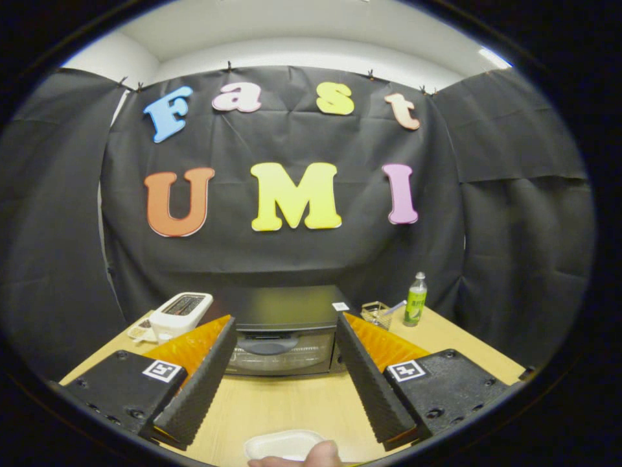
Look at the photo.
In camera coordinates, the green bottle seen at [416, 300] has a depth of 0.57 m.
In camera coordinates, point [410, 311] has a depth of 0.58 m.
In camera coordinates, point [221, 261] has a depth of 0.72 m.
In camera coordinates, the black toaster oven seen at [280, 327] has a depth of 0.34 m.
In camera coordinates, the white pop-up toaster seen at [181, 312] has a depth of 0.40 m.
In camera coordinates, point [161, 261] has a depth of 0.67 m.
